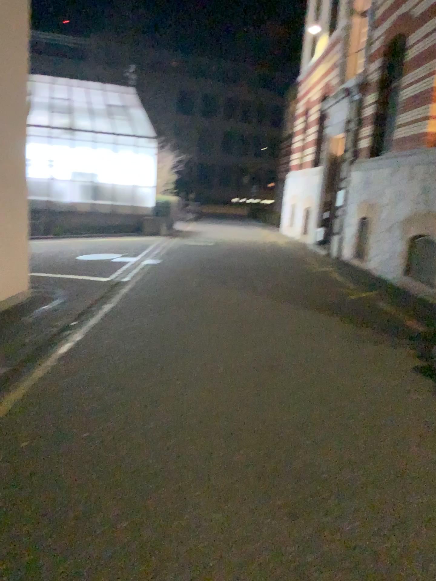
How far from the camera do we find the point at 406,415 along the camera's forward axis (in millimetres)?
3490

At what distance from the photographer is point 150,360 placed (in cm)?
435

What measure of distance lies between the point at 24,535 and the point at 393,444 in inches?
85.2

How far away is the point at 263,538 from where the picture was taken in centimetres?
214

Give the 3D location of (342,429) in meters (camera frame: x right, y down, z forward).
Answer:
(0.84, 0.97, 3.22)

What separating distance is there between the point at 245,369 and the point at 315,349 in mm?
997

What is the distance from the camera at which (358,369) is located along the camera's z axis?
4383mm

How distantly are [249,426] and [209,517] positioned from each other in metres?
0.96

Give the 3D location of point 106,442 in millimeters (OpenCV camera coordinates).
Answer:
(-661, 949, 2885)

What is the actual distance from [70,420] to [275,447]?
1333 millimetres

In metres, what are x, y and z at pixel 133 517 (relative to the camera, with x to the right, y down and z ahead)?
(-0.38, 1.08, 2.23)

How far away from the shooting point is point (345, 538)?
2172 mm

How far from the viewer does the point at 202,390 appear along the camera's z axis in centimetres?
374

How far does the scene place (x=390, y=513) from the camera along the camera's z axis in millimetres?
2367

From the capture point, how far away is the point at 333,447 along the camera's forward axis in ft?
9.75

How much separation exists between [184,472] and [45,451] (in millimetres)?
821

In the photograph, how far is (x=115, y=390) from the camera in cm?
366
